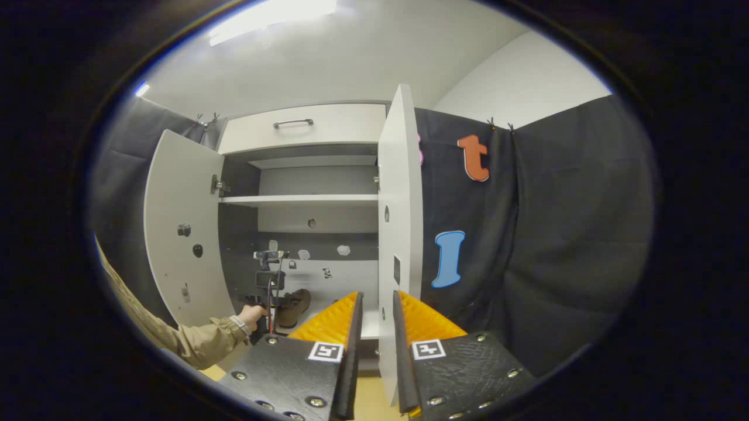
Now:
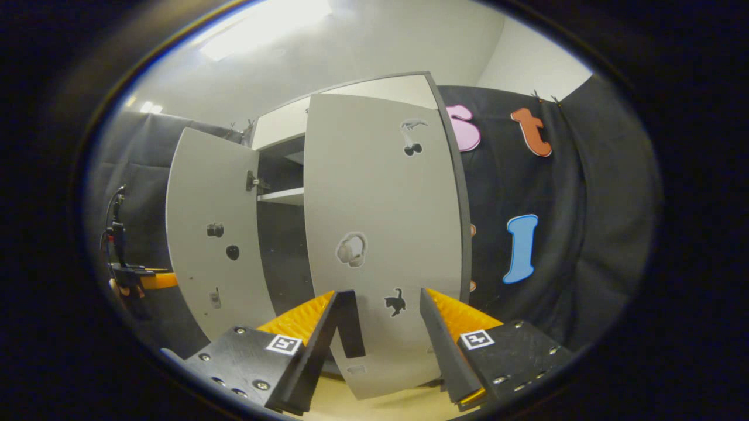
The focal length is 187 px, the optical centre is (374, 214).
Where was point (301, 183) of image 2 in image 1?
[257, 187]
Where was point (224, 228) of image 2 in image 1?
[191, 228]
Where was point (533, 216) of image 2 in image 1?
[461, 232]
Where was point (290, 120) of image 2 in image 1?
[258, 130]
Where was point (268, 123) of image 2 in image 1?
[240, 130]
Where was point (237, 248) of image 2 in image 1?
[201, 247]
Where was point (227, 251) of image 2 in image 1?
[193, 249]
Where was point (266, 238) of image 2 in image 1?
[224, 237]
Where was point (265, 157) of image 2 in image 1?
[229, 161]
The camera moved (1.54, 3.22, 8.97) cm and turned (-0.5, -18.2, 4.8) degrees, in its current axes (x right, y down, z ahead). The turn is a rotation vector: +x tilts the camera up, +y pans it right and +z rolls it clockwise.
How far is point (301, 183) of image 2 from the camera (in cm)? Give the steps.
Same point in image 1: (257, 187)
Lens distortion: too large to triangulate
Depth ≈ 66.3 cm
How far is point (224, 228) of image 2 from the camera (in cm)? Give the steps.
Same point in image 1: (191, 228)
Lens distortion: too large to triangulate
Depth ≈ 32.4 cm
